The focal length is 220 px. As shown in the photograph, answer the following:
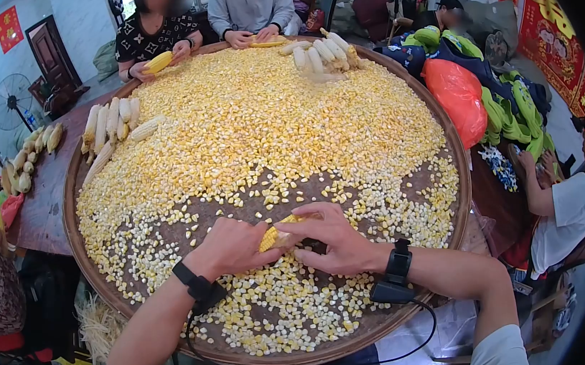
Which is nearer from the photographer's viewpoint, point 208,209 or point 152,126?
point 208,209

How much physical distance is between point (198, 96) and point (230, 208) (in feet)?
1.27

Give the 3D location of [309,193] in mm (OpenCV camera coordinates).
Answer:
(36, 22, 459)

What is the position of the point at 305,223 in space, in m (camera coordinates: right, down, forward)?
(0.020, 0.060, 0.323)

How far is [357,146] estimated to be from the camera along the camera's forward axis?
518mm

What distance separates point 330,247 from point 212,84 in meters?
0.59

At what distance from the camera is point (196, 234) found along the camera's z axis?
39.9 centimetres

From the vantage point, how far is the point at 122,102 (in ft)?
1.88

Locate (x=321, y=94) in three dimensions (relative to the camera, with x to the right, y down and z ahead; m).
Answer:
(0.086, -0.253, 0.595)

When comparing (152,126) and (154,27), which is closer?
(152,126)

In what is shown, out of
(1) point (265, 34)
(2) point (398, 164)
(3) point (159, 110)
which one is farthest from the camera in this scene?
(1) point (265, 34)

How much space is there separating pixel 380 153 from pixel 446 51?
50.4 cm

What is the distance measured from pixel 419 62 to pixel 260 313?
91.2cm

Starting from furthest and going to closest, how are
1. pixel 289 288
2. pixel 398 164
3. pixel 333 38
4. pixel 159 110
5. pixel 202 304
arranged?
pixel 333 38, pixel 159 110, pixel 398 164, pixel 289 288, pixel 202 304

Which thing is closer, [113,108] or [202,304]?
[202,304]

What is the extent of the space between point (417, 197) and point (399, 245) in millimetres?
188

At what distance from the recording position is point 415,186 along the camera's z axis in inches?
18.39

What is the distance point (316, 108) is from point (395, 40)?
0.73 metres

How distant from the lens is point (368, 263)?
0.31 m

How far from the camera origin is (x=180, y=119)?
50.5 centimetres

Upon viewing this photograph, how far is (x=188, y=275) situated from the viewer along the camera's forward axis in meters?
0.28

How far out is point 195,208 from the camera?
1.408ft

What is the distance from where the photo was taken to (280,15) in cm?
90.8
